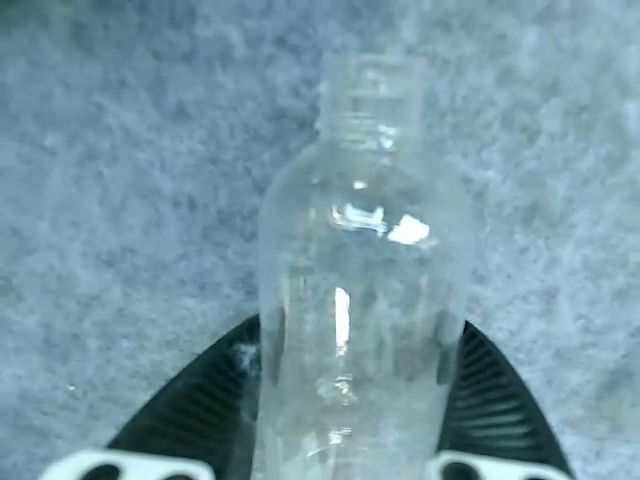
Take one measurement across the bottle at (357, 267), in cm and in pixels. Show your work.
Actual size ≈ 5.1 cm
Edge pixels: (259, 267), (471, 267)
Size in pixels = 471 − 259 = 212 px
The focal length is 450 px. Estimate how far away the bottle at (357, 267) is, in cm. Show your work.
Depth = focal length × actual size ÷ size in pixels = 450 × 5.1 ÷ 212 = 10.8 cm
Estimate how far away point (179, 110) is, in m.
0.100
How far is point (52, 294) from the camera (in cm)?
11.9
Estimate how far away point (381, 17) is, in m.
0.092
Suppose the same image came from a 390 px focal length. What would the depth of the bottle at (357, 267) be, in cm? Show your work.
Depth = focal length × actual size ÷ size in pixels = 390 × 5.1 ÷ 212 = 9.4 cm
